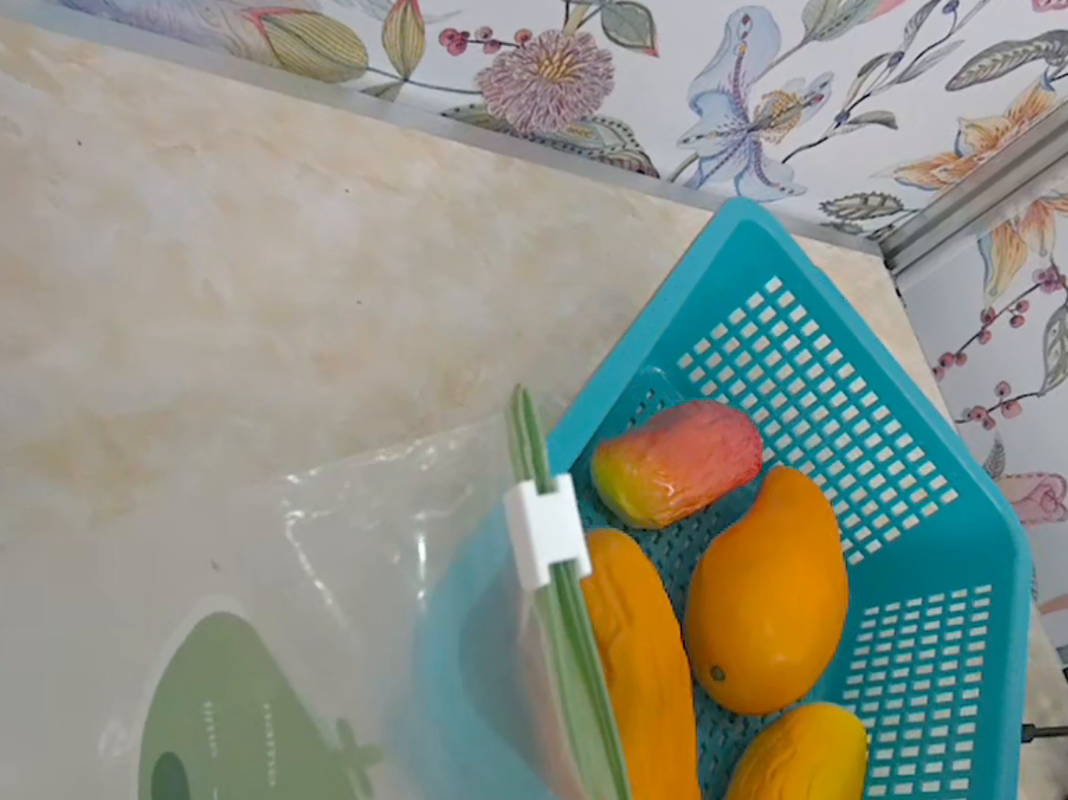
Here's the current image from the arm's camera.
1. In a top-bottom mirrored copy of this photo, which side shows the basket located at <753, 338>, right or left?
right
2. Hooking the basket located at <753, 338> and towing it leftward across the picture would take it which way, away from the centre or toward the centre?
toward the centre
